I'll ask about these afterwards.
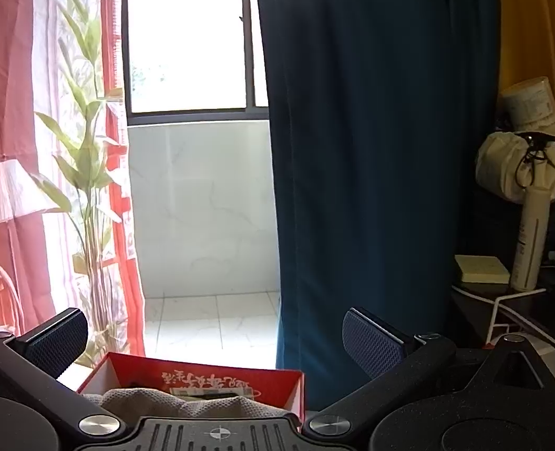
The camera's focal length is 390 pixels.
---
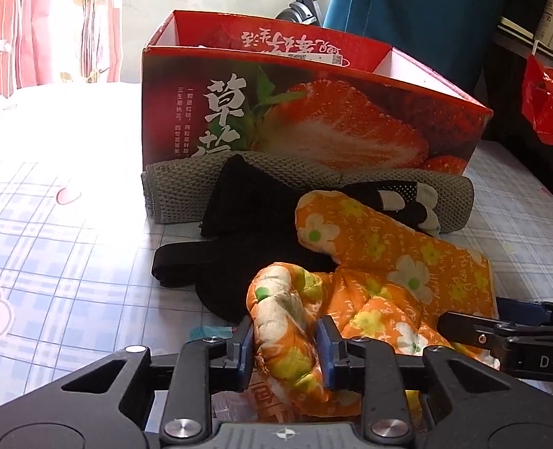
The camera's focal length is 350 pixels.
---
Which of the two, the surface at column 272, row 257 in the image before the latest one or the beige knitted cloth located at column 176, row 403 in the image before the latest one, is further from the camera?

The more distant is the surface at column 272, row 257 in the image before the latest one.

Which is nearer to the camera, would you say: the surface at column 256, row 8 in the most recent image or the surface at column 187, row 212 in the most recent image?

The surface at column 187, row 212 in the most recent image is in front.

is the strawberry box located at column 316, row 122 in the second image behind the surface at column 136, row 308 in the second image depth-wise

yes

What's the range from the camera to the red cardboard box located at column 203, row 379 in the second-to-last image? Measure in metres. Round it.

Estimated at 0.55 m.

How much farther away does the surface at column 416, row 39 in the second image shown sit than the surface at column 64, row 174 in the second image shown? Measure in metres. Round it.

Roughly 0.21 m farther from the camera.

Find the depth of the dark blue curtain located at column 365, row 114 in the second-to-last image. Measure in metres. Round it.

Roughly 0.50 m from the viewpoint.

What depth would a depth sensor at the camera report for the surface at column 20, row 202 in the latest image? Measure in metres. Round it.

Around 0.25 m.

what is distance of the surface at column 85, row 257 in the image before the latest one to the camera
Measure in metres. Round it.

The surface at column 85, row 257 in the image before the latest one sits about 0.93 m away.

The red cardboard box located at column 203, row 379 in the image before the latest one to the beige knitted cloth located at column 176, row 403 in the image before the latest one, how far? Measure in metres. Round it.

I'd say 0.12 m.

